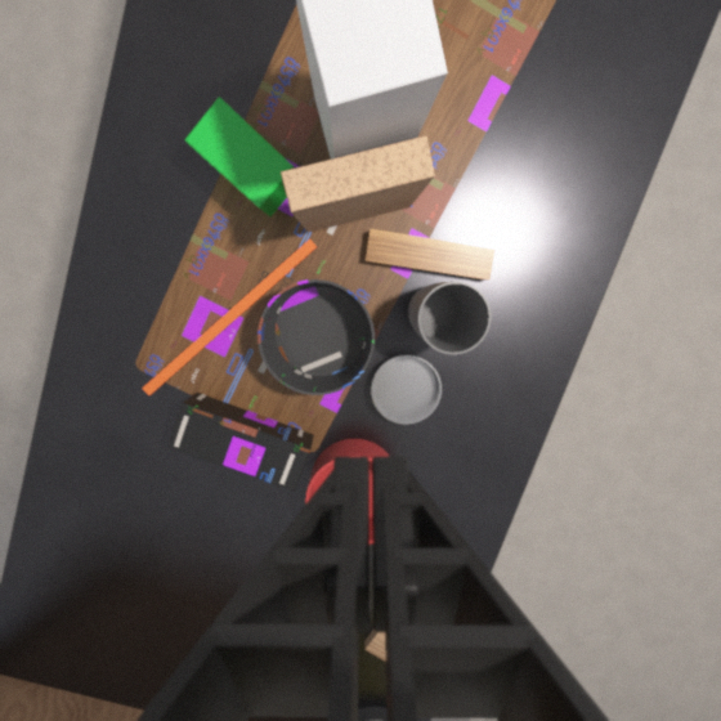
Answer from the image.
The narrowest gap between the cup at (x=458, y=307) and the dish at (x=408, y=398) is 2 cm.
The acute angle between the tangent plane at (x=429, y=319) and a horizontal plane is 0°.
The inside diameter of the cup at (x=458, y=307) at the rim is 6 cm.
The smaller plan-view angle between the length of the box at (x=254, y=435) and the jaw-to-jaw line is 22°.
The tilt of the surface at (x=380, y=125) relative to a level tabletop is 90°.
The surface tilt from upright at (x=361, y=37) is 90°.
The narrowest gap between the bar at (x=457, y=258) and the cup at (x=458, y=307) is 1 cm.
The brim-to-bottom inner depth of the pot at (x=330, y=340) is 6 cm.
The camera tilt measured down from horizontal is 80°.
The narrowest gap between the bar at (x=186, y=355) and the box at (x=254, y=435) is 3 cm.
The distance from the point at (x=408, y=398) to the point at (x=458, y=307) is 11 cm.
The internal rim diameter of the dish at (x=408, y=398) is 7 cm.
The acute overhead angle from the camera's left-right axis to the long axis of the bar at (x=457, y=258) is 9°.
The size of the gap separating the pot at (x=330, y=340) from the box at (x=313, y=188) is 5 cm.
